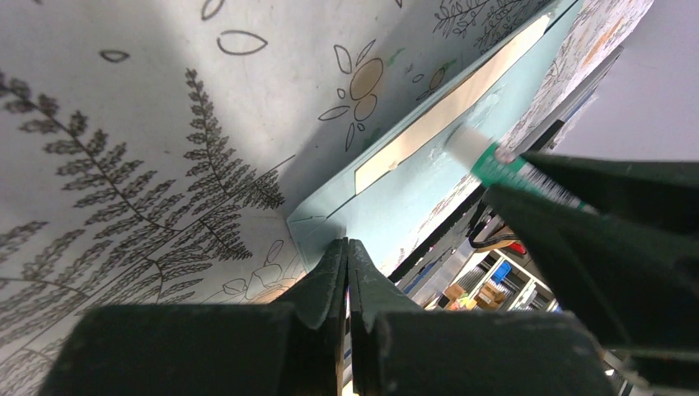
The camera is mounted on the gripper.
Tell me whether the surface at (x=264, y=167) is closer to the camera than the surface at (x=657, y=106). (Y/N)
Y
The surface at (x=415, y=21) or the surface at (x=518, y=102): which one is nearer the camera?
The surface at (x=415, y=21).
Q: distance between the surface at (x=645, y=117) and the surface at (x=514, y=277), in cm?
About 402.0 cm apart.
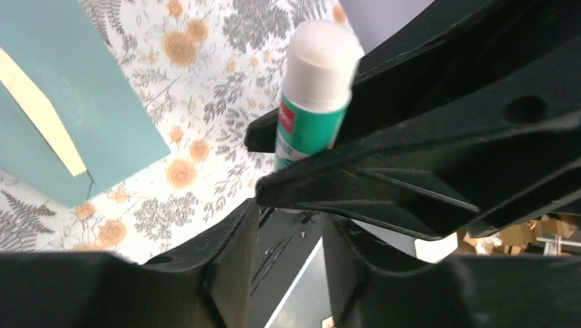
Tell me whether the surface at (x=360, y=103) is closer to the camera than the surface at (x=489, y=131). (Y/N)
N
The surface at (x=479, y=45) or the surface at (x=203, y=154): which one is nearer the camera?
The surface at (x=479, y=45).
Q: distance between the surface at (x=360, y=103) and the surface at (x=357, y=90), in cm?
About 0.8 cm apart.
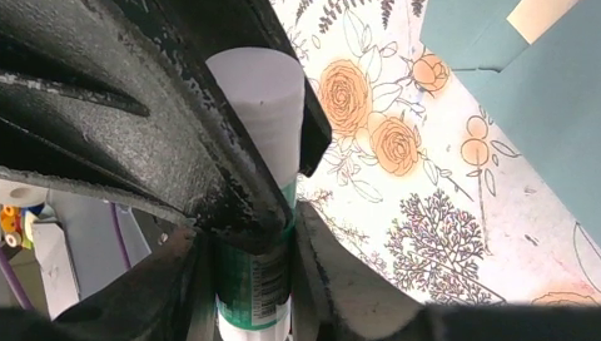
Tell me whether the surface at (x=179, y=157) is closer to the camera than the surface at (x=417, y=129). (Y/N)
Y
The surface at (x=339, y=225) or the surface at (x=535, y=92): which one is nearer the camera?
The surface at (x=535, y=92).
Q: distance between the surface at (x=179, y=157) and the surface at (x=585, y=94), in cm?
About 14.7 cm apart.
